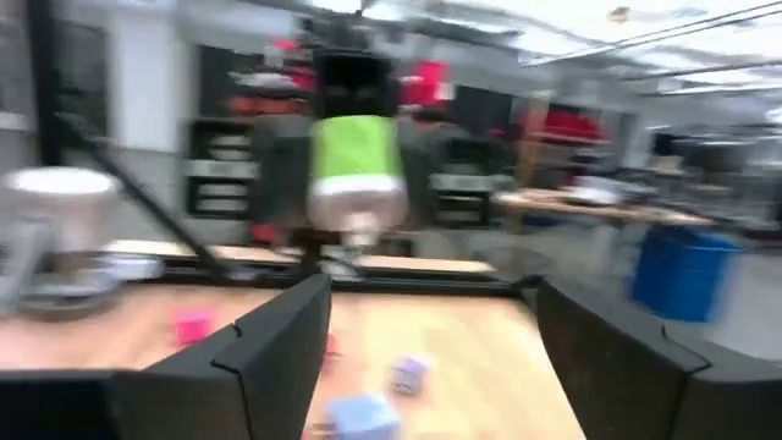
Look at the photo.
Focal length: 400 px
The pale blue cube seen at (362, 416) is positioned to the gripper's left.
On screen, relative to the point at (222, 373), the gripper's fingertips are higher.
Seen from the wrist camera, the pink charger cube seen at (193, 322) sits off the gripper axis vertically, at 21.6cm down.
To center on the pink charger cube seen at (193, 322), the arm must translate left.
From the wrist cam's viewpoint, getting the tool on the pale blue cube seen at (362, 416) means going down.
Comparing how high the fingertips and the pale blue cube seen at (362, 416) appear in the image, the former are higher.
